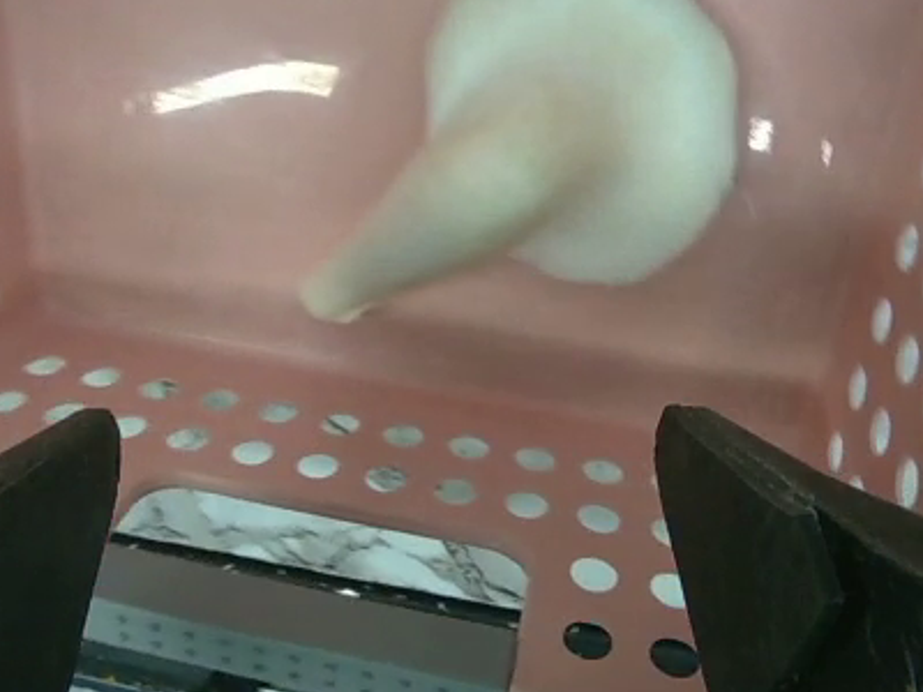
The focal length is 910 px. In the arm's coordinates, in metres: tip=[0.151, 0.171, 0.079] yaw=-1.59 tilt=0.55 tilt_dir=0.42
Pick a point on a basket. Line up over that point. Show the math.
Basket: at (58, 31)
Where the gripper would land: (462, 294)
Error right in the picture ~ -0.090 m
Error up in the picture ~ 0.055 m
Picture right, in the arm's axes = (cos(yaw), sin(yaw)) = (cos(-1.59), sin(-1.59)) = (-0.019, -1.000)
Picture up, in the arm's axes = (-sin(yaw), cos(yaw)) = (1.000, -0.019)
Move = error right * picture right + error up * picture up = -0.090 * (-0.019, -1.000) + 0.055 * (1.000, -0.019) = (0.057, 0.089) m
New position = tip + move = (0.151, 0.171) + (0.057, 0.089) = (0.208, 0.260) m
Length of the move = sqrt(0.057**2 + 0.089**2) = 0.106 m
Lined up already (within 0.02 m)? 0.106 >= 0.02, so no
